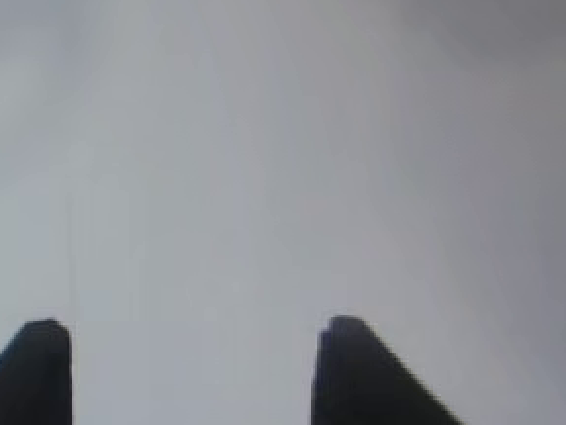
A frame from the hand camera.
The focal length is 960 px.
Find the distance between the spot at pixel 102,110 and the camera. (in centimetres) 25 centimetres.
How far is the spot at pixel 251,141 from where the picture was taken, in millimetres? 263 millimetres.
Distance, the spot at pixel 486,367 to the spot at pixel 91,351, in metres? 0.11 metres.
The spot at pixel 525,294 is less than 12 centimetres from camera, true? No.
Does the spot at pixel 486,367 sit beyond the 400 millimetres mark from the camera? No.
